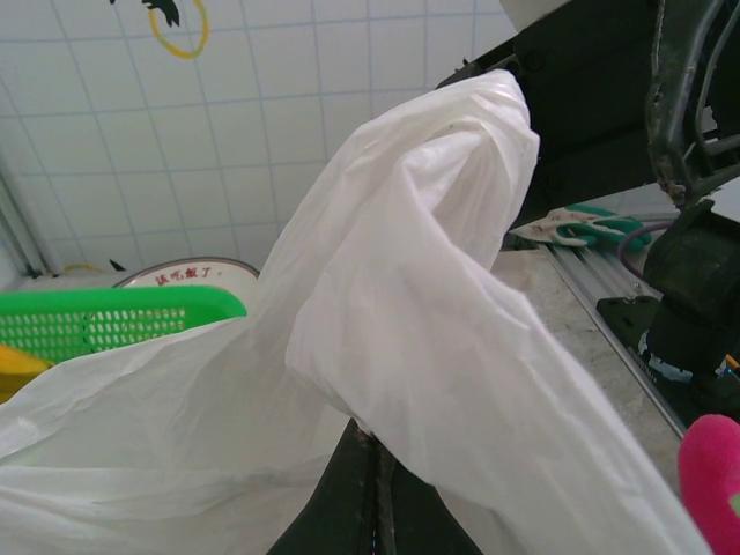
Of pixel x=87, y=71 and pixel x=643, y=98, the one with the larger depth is pixel x=87, y=71.
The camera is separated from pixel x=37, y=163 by 60.3 centimeters.
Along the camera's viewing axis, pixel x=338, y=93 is 58.0 centimeters out.
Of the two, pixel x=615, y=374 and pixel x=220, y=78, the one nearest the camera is pixel x=615, y=374.
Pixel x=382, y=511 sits 6.3 centimeters from the camera.
